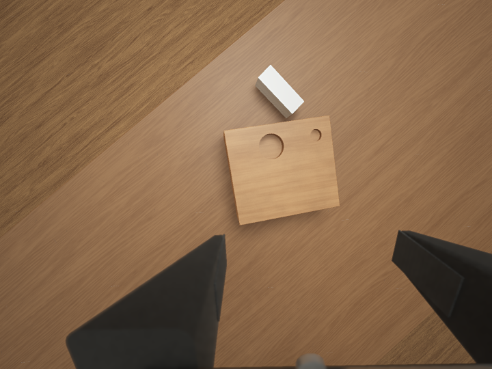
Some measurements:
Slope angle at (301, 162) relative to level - 0°
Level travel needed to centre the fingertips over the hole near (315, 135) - 4.2 inches
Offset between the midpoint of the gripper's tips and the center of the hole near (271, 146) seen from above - 2.5 inches
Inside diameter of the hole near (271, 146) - 1.2 inches
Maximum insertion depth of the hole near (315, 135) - 0.2 inches
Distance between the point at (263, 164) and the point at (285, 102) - 3.5 inches
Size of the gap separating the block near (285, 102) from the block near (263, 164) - 0.5 inches
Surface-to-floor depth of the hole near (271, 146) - 0.3 inches
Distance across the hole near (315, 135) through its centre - 0.6 inches
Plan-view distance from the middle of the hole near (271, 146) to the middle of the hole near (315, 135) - 2.3 inches
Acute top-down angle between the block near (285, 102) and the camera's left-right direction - 44°
